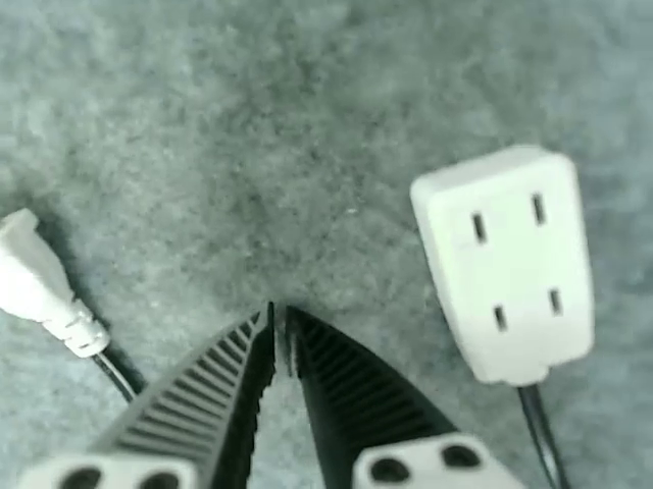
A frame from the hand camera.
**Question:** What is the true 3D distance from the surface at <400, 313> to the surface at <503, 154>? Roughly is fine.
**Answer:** approximately 0.04 m

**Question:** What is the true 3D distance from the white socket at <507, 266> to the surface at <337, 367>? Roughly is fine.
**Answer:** approximately 0.04 m

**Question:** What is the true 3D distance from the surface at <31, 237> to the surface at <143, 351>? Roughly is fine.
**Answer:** approximately 0.04 m

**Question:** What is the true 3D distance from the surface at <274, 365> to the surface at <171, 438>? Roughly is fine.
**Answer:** approximately 0.04 m

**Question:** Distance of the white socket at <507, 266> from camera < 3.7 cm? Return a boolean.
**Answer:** false

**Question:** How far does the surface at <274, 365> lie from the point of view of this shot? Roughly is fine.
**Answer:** approximately 0.11 m

